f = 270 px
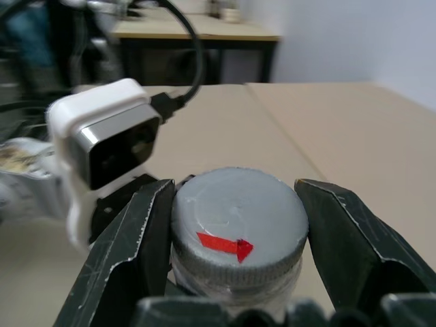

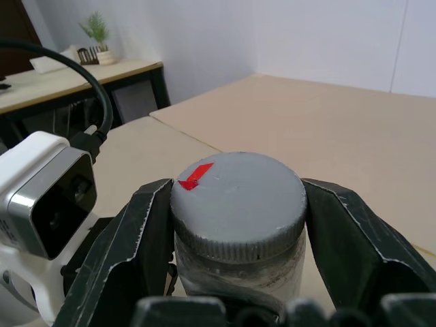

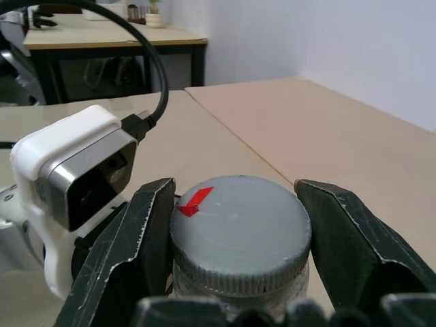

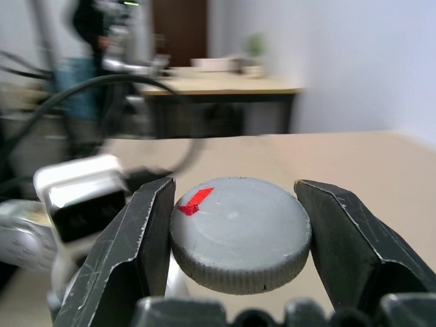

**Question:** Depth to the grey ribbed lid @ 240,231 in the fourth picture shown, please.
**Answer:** 3 inches

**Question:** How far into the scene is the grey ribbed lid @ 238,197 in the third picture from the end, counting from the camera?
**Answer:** 3 inches

